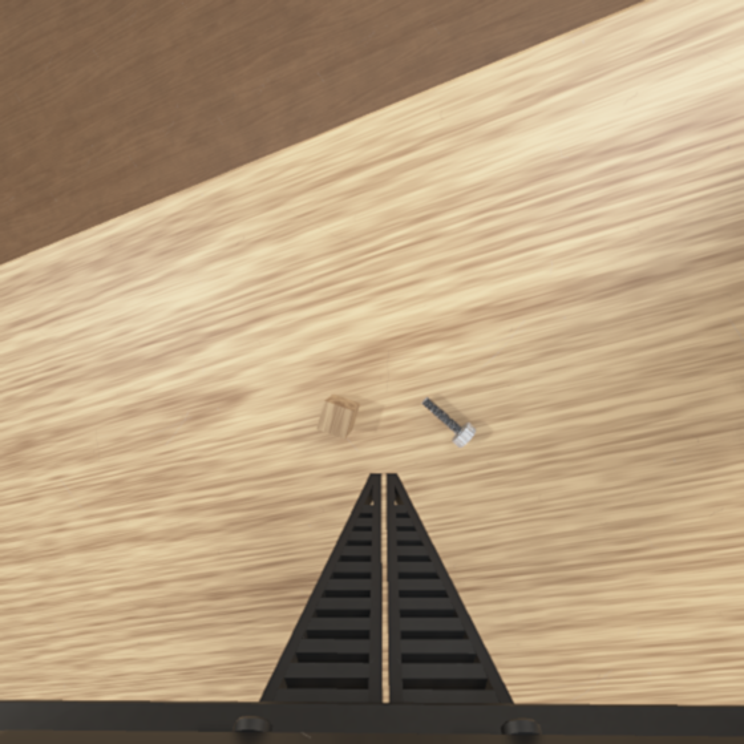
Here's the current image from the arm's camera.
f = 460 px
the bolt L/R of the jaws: right
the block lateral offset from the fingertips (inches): left: 0.9
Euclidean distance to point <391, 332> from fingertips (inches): 6.4
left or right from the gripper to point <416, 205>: right
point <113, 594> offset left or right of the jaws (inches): left: 7.8
